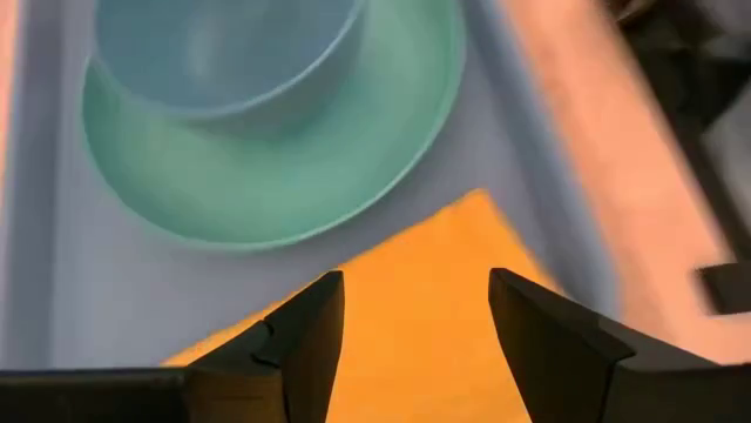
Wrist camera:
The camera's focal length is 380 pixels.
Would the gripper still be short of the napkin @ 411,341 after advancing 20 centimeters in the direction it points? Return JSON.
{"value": false}
